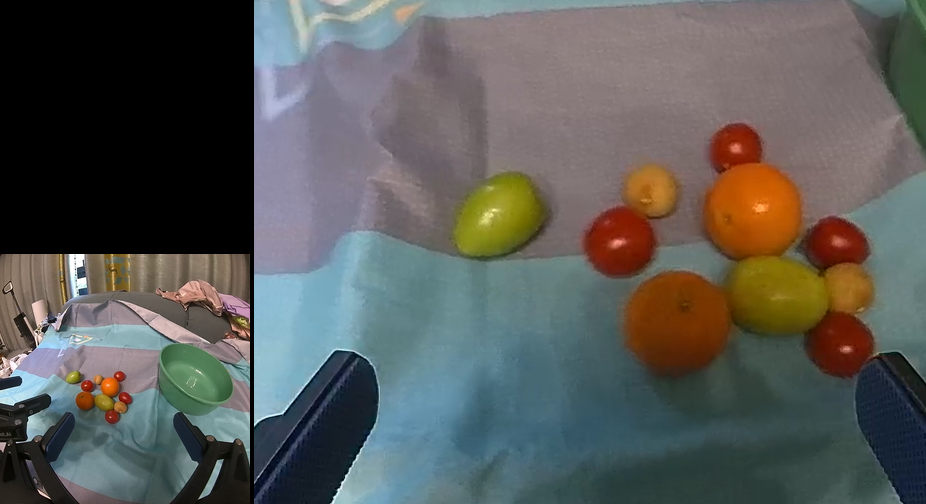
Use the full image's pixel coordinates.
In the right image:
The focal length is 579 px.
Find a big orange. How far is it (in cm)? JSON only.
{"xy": [752, 210], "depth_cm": 24.5}
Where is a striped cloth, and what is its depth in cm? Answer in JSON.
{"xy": [480, 81], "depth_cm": 32.4}
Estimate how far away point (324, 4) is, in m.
0.380
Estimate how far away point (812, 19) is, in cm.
36.1
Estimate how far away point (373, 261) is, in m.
0.227
